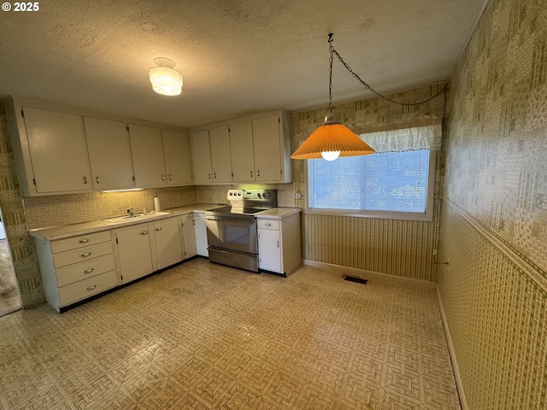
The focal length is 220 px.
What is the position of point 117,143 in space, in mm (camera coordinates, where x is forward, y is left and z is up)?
(3035, 2186, 856)

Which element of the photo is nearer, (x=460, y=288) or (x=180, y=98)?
(x=460, y=288)

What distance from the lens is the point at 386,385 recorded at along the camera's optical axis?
147cm

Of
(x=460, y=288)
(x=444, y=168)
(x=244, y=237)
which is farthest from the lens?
(x=244, y=237)

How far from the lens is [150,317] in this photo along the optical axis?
2303 mm

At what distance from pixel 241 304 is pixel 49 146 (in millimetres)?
2827

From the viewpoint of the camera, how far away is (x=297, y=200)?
3436mm

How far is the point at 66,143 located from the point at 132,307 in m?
2.09

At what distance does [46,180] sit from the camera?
246cm

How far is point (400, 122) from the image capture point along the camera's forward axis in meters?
2.54

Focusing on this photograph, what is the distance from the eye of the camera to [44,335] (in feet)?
6.89

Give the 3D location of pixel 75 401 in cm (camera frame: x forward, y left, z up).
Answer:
(145, 133, -132)

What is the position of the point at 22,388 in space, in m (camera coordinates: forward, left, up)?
(1.56, 1.80, -1.32)

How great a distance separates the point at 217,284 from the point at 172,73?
8.12ft

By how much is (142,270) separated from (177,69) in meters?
2.66

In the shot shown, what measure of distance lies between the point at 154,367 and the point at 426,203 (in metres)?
3.15

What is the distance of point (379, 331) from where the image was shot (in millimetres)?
1966

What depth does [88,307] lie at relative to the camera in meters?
2.54

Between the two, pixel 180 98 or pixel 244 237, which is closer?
pixel 180 98

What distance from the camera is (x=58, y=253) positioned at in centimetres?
237

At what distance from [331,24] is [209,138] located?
9.30 feet

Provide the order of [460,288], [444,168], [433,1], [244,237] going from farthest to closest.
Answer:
[244,237], [444,168], [460,288], [433,1]
